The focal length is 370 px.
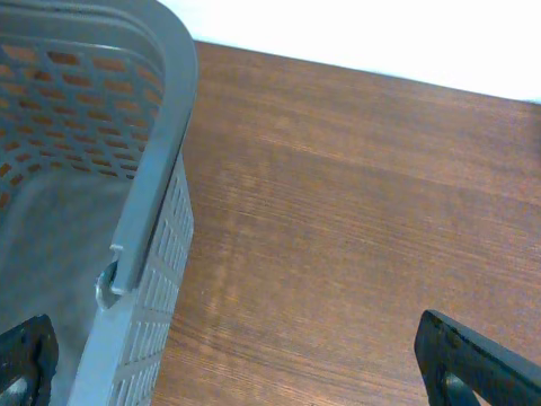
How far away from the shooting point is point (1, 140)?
383mm

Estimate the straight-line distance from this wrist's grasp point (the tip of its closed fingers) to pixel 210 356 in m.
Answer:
0.35

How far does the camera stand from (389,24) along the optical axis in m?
0.47

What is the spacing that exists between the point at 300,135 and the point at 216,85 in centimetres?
14.8

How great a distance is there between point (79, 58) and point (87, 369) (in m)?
0.21

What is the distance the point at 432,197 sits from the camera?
0.48 meters

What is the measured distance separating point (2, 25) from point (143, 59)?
105mm

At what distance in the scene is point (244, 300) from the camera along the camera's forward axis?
430mm

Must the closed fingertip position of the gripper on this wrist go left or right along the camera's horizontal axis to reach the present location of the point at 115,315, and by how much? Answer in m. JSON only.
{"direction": "left", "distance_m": 0.062}

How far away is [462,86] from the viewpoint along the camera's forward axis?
0.53 m

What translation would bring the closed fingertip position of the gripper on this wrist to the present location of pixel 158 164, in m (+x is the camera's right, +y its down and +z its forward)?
(-0.047, -0.053, 0.083)

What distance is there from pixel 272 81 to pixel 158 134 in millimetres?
388

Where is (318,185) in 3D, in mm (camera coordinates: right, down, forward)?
(61, -23, 482)

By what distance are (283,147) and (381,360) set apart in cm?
28.4

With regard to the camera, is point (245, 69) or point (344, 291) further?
point (245, 69)

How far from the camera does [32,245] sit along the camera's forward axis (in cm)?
42.5

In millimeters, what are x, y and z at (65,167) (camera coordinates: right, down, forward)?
(-261, -45, 446)

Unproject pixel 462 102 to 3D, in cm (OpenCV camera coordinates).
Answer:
(26.4, -14.0, 52.7)

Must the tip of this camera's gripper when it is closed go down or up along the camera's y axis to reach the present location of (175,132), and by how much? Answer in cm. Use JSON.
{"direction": "up", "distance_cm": 7.0}

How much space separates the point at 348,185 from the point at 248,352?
0.24 m

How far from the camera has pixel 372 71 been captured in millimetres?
545

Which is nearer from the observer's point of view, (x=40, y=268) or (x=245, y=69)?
(x=40, y=268)

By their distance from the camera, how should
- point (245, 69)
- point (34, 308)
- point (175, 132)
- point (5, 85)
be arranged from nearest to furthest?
point (175, 132) → point (5, 85) → point (34, 308) → point (245, 69)

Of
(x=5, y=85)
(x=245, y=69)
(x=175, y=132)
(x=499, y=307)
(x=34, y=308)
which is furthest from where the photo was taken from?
(x=245, y=69)

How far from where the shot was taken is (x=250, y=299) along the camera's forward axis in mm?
431

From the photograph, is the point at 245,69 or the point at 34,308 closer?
the point at 34,308

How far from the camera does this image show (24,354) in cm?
7.8
